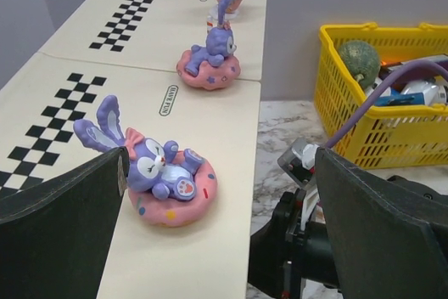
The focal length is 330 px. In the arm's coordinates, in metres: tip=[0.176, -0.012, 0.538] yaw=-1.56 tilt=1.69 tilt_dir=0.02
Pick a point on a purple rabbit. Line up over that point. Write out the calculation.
Purple rabbit: at (154, 172)
Going straight down, the gripper lands at: (213, 253)
Error right in the picture ≈ -0.042 m
Error up in the picture ≈ 0.035 m
Picture right, in the arm's axes = (cos(yaw), sin(yaw)) = (cos(-1.56), sin(-1.56)) = (0.011, -1.000)
Picture up, in the arm's axes = (-sin(yaw), cos(yaw)) = (1.000, 0.011)
Move = error right × picture right + error up × picture up = -0.042 × (0.011, -1.000) + 0.035 × (1.000, 0.011) = (0.035, 0.042) m
Goal = tip + move = (0.176, -0.012) + (0.035, 0.042) = (0.211, 0.030) m
Distance to move = √(0.035² + 0.042²) = 0.055 m
Lined up before moving (within 0.02 m)? 0.055 ≥ 0.02, so no
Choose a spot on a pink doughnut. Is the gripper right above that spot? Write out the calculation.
Pink doughnut: at (167, 213)
Going straight down, the gripper lands at: (213, 253)
Error right in the picture ≈ -0.032 m
Error up in the picture ≈ 0.018 m
Picture right, in the arm's axes = (cos(yaw), sin(yaw)) = (cos(-1.56), sin(-1.56)) = (0.011, -1.000)
Picture up, in the arm's axes = (-sin(yaw), cos(yaw)) = (1.000, 0.011)
Move = error right × picture right + error up × picture up = -0.032 × (0.011, -1.000) + 0.018 × (1.000, 0.011) = (0.018, 0.032) m
Goal = tip + move = (0.176, -0.012) + (0.018, 0.032) = (0.194, 0.020) m
Distance to move = √(0.018² + 0.032²) = 0.037 m
Lined up (within 0.02 m)? 0.037 ≥ 0.02, so no
